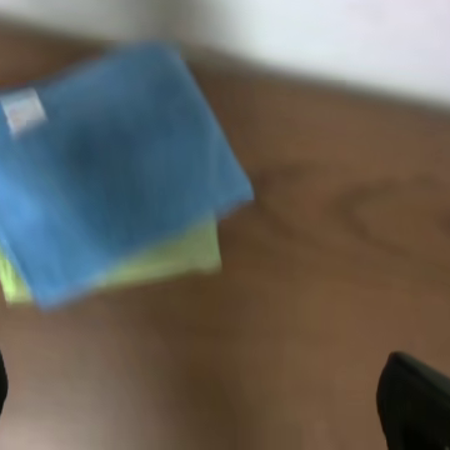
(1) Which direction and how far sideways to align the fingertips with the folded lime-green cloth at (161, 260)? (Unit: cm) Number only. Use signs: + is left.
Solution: +1.8
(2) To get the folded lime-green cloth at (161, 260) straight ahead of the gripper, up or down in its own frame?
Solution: down
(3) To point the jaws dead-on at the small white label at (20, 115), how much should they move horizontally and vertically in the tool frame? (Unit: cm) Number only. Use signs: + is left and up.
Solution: (+9.3, +2.8)
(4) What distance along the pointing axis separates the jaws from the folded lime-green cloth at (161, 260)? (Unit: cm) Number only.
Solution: 16.5
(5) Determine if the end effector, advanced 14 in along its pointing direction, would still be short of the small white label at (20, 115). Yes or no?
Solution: no
